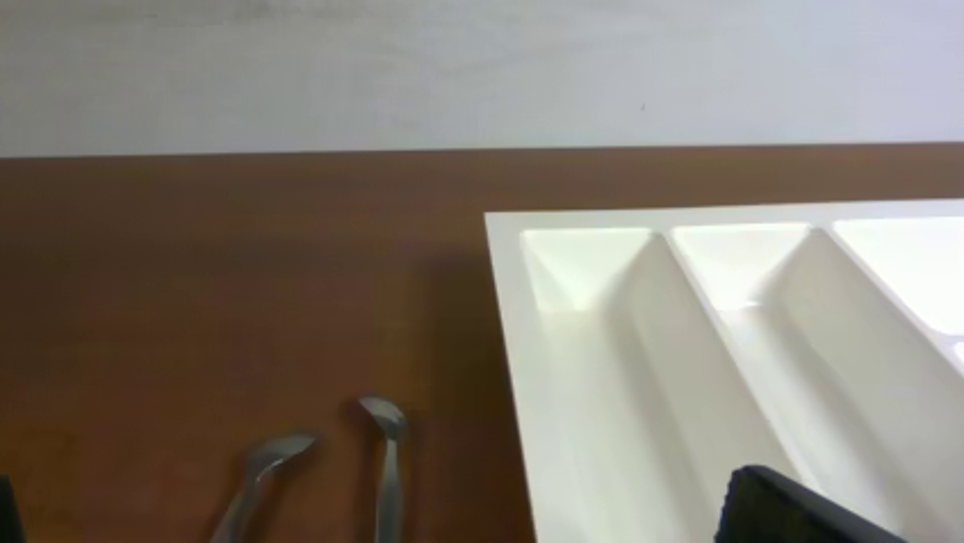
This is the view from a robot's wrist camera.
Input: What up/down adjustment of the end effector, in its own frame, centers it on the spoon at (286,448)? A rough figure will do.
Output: 16 cm down.
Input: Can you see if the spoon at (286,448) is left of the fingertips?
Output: Yes.
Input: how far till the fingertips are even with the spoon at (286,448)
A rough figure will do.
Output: 19 cm.
